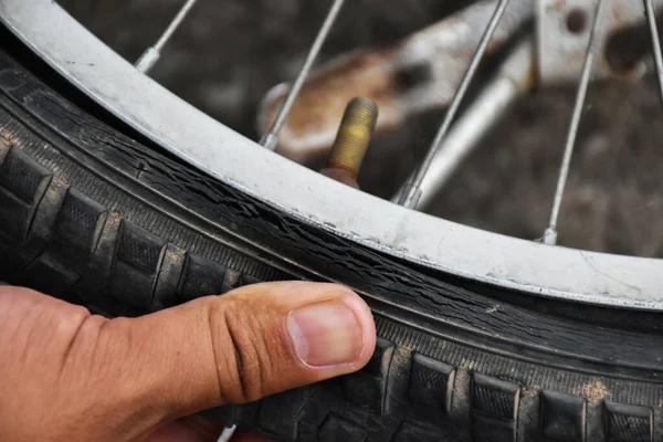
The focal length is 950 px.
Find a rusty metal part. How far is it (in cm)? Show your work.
Location: (351, 141)
Edge pixels: (338, 180), (366, 98)
Apparent span = sqrt((366 - 338)^2 + (180 - 98)^2) = 87 px
Physical span ≈ 2.2 cm
Distance from the camera = focal length * physical span / apparent span = 950 * 2.2 / 87 = 24.0 cm
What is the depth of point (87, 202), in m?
0.20
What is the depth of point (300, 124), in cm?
29.6
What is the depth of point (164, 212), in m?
0.20
